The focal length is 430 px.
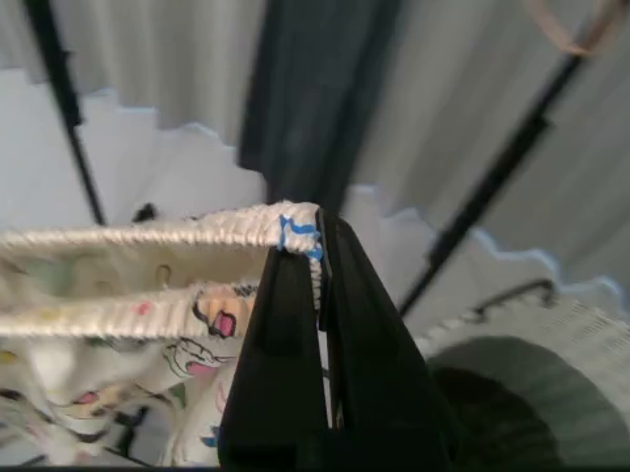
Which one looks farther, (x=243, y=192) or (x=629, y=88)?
(x=243, y=192)

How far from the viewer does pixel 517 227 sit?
4.386ft

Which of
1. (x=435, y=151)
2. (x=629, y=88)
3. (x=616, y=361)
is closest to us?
(x=616, y=361)

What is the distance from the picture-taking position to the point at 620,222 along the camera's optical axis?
1206 mm

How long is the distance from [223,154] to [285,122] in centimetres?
75.3

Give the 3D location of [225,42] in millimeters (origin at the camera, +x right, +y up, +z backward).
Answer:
(-266, 572, -1232)

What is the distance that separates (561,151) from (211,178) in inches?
39.18

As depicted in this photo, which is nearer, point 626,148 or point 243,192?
point 626,148

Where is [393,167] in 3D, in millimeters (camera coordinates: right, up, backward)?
(236, 211, -1331)

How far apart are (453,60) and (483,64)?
0.069 meters

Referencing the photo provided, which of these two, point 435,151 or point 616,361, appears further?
point 435,151

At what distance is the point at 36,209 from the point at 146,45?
0.622m

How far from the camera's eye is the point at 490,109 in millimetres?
1114

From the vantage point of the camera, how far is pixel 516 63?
101.9 cm

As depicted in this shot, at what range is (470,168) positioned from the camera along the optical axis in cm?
124.4

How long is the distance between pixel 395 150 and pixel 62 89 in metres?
0.902

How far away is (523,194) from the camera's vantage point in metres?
1.258

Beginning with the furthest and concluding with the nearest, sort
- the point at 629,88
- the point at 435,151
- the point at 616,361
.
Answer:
the point at 435,151 → the point at 629,88 → the point at 616,361

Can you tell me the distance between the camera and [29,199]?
3.901 ft

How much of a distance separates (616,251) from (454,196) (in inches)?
18.30

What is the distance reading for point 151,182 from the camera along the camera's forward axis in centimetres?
132.2

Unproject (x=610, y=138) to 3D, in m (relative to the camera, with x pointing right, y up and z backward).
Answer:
(0.697, 0.232, -1.063)

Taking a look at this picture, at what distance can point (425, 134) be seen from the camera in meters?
1.179
